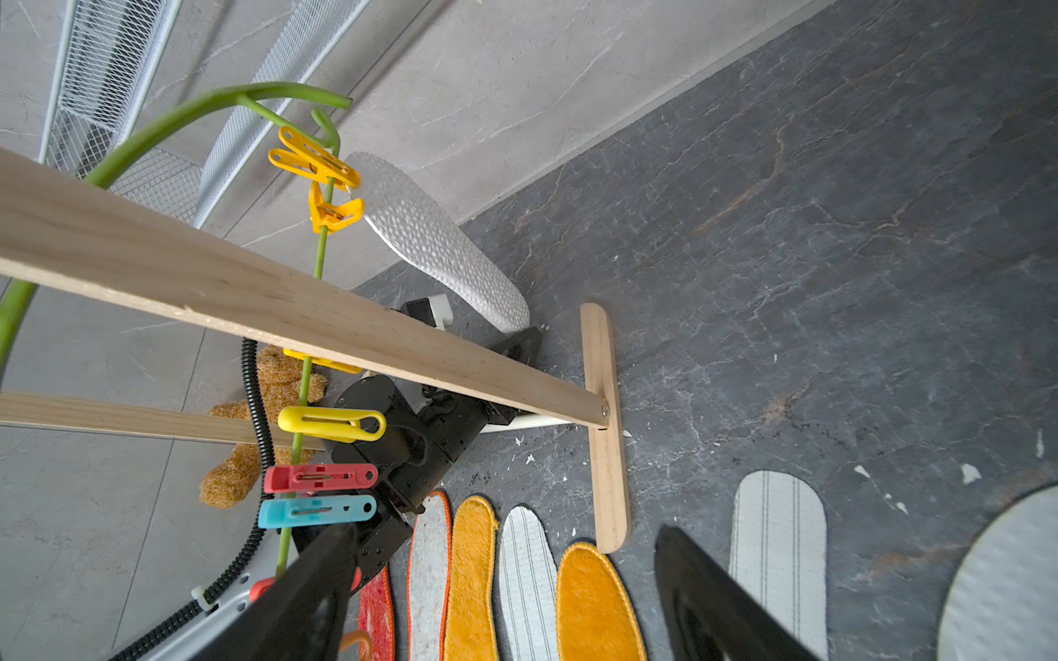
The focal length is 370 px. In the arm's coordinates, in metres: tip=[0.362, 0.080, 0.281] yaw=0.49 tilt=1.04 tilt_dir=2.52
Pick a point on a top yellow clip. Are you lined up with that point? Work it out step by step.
Top yellow clip: at (314, 159)
Spot straight below the gripper: (715, 523)
Gap right in the picture ≈ -0.152 m
Gap up in the picture ≈ 0.204 m
Picture right, in the arm's axes = (cos(yaw), sin(yaw)) = (cos(0.49), sin(0.49)) = (0.882, 0.471)
Picture up, in the arm's axes = (-sin(yaw), cos(yaw)) = (-0.471, 0.882)
Move = gap right × picture right + gap up × picture up = -0.152 × (0.882, 0.471) + 0.204 × (-0.471, 0.882) = (-0.230, 0.108) m
Target = tip + move = (0.362, 0.080) + (-0.230, 0.108) = (0.132, 0.188) m
Length of the move = √((-0.230)² + 0.108²) = 0.254 m
Lined up (within 0.02 m)? 0.254 ≥ 0.02, so no
